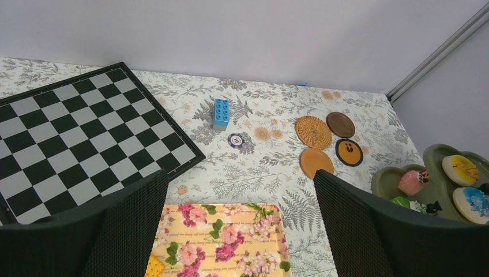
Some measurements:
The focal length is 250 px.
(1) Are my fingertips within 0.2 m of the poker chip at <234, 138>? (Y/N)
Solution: N
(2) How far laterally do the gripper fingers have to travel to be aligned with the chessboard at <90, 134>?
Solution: 0.294 m to the left
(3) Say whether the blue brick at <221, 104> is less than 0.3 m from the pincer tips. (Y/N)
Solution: N
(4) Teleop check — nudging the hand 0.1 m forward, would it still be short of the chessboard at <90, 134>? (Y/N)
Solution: Y
